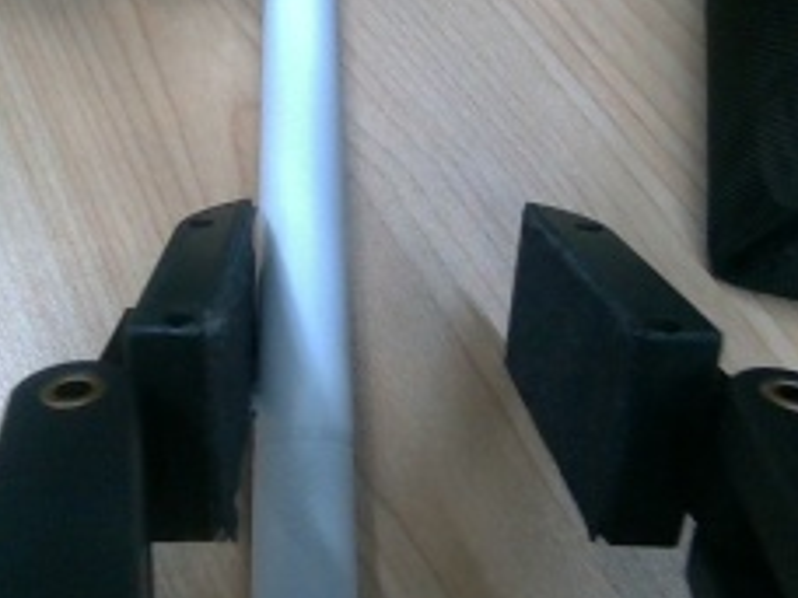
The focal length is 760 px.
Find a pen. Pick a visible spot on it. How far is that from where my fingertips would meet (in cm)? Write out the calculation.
Where the fingertips would meet: at (370, 278), depth ≈ 11.2 cm
Pen: at (302, 131), depth ≈ 10.1 cm
Forward = object depth - fingertip depth = 10.1 - 11.2 = -1.1 cm
Right of the fingertips ≈ -1.0 cm
Down from the fingertips ≈ -2.0 cm
Straight-line distance = sqrt(forward^2 + right^2 + down^2) = sqrt((-1.1)^2 + (-1.0)^2 + (-2.0)^2) = 2.5 cm
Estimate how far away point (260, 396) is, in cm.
8.7
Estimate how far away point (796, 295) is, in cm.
11.0
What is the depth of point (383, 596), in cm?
9.7
